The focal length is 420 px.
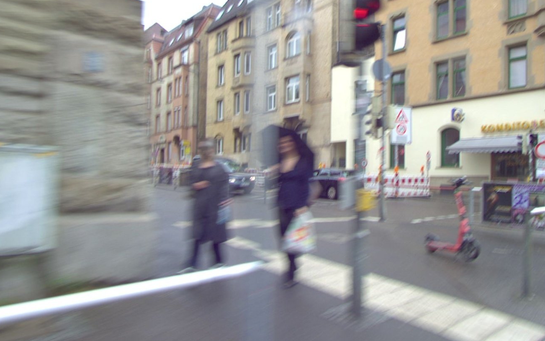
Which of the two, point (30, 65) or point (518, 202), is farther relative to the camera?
point (518, 202)

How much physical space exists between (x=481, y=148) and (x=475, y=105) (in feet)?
9.95

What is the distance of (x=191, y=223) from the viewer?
5114 millimetres

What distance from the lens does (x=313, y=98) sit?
103ft

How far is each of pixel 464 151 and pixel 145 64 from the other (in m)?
20.9

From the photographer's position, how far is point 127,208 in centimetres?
990

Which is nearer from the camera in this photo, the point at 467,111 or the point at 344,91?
the point at 467,111

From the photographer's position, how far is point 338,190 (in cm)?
1796

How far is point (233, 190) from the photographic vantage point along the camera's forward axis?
520 cm

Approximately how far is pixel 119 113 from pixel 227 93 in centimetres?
3121

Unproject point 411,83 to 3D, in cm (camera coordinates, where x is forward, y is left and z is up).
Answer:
(2490, -841, 508)

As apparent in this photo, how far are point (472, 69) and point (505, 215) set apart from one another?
618 inches

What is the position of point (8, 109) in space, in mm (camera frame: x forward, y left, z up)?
(4179, 2614, 583)

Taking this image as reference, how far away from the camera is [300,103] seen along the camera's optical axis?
31222mm

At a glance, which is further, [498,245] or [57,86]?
[498,245]

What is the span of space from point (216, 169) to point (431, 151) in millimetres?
18741

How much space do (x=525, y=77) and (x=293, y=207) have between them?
66.1ft

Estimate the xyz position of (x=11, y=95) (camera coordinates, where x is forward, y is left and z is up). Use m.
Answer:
(4.22, 2.61, 0.72)

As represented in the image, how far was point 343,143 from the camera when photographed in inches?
1210

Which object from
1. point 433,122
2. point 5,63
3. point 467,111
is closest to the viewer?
point 5,63

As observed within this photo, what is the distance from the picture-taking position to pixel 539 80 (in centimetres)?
1939

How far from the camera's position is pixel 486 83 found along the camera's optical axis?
70.2 feet

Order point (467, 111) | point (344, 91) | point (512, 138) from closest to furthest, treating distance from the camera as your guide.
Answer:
1. point (512, 138)
2. point (467, 111)
3. point (344, 91)
